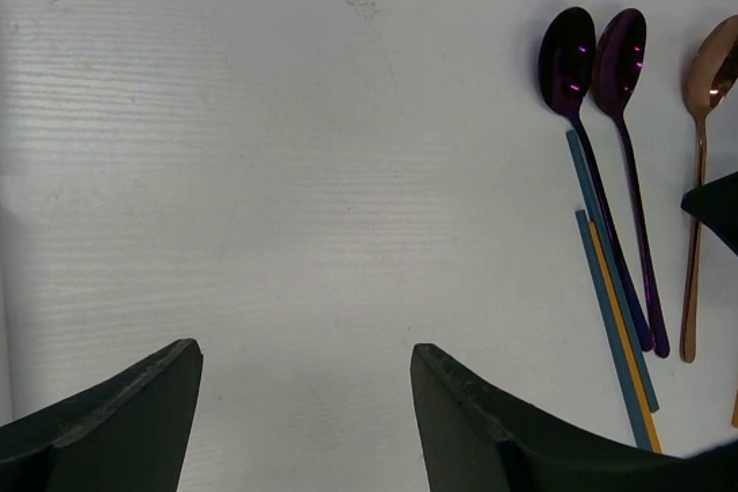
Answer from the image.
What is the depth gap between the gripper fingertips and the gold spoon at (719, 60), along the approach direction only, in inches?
8 inches or so.
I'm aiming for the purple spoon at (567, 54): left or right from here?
For the purple spoon at (567, 54), it's right.
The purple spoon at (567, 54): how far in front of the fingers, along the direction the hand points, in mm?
Roughly 183 millimetres.
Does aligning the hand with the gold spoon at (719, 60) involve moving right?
Yes
